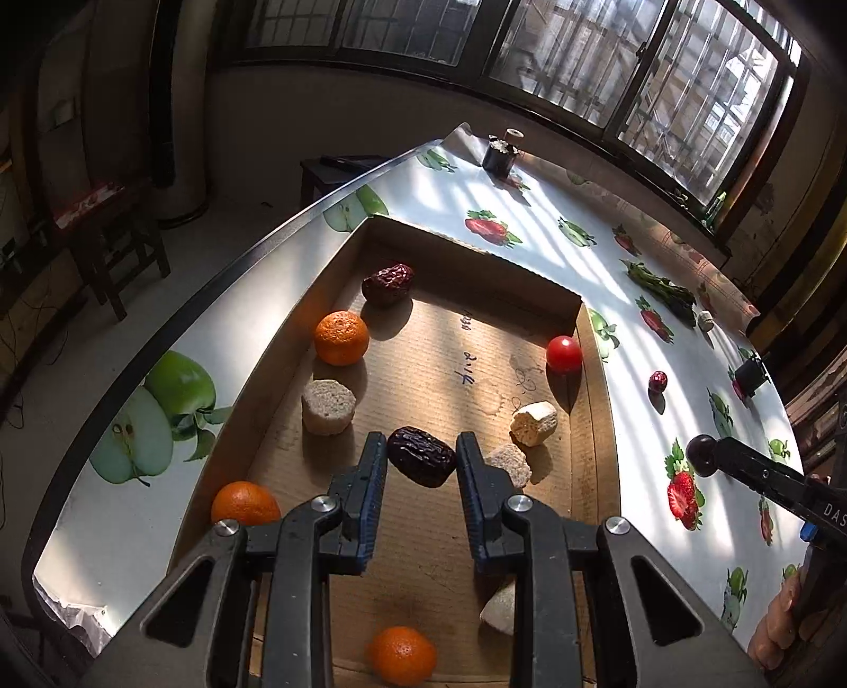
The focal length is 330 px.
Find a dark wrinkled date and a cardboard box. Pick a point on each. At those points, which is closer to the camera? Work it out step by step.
Dark wrinkled date: pixel (421, 463), depth: about 11.0 cm
Cardboard box: pixel (592, 371), depth: about 22.3 cm
Compare the depths: 11.0 < 22.3
Closer to the camera: dark wrinkled date
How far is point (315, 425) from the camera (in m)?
0.159
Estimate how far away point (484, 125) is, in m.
1.002
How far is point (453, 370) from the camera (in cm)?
21.8
